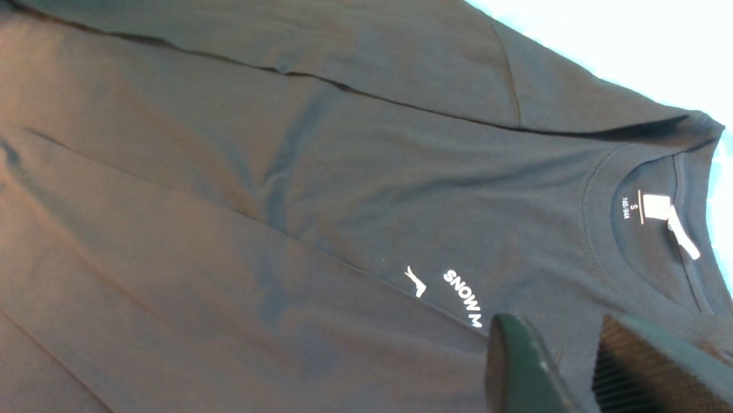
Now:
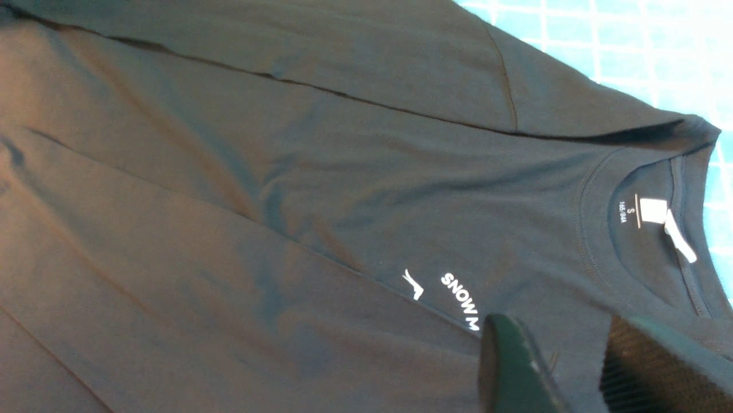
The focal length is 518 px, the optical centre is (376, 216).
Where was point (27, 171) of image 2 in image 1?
[27, 168]
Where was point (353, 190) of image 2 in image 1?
[355, 186]
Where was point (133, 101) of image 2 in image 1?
[133, 97]
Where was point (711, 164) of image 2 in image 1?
[714, 160]
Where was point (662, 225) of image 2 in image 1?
[665, 221]
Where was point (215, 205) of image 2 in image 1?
[216, 202]
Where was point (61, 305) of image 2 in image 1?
[62, 303]
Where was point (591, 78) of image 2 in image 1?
[594, 73]
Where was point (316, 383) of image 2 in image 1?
[319, 381]
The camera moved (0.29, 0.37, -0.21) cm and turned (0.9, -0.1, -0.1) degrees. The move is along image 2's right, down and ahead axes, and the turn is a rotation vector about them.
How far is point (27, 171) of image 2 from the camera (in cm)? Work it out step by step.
In image 1: (27, 168)
Lens distortion: small
Corrected for the turn = (27, 168) rotated by (-0.9, 0.1, 0.1) degrees = (29, 176)
Shift in y = 176 − 171 = 5 px, too small to triangulate
Estimated depth ≈ 44.0 cm
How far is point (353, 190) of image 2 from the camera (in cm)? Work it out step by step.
In image 1: (355, 186)
Lens distortion: small
Corrected for the turn = (355, 186) rotated by (-0.9, 0.1, 0.1) degrees = (356, 194)
Shift in y = 194 − 190 = 4 px, too small to triangulate
Estimated depth ≈ 42.2 cm
